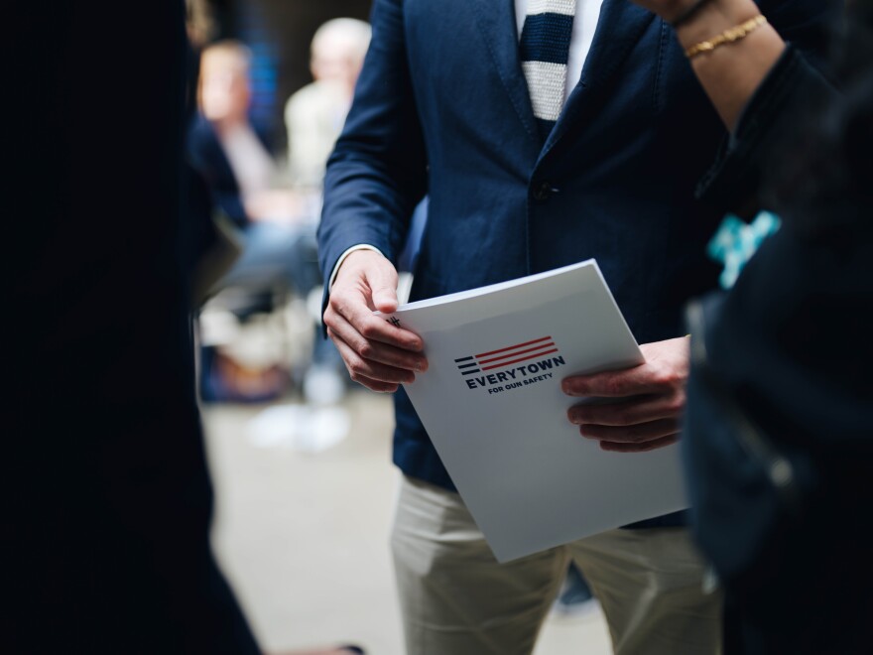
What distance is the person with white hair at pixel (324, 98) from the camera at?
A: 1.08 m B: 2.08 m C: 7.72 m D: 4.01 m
D
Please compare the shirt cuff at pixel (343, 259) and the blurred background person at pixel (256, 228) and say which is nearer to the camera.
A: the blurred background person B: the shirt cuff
B
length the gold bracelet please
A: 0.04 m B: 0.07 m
B
